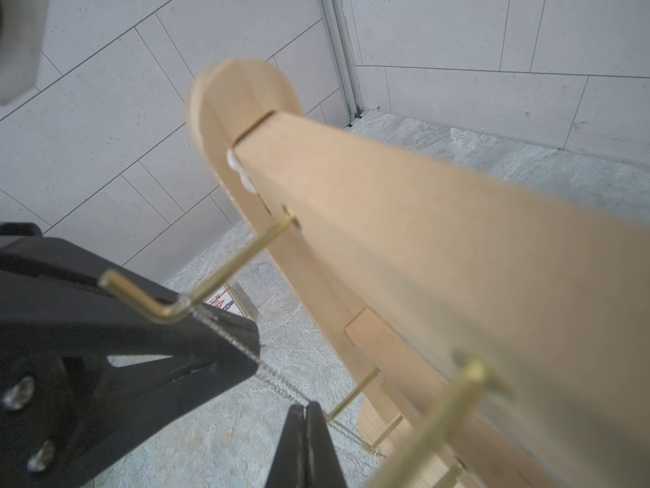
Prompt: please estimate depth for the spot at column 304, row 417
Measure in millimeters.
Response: About 83 millimeters.

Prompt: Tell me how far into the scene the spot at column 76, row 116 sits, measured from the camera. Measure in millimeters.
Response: About 400 millimeters.

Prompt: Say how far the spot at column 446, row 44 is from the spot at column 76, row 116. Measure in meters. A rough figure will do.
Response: About 0.57 meters.

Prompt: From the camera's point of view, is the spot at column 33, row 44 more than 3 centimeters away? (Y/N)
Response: Y.

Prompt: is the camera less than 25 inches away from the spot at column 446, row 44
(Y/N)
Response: Y.

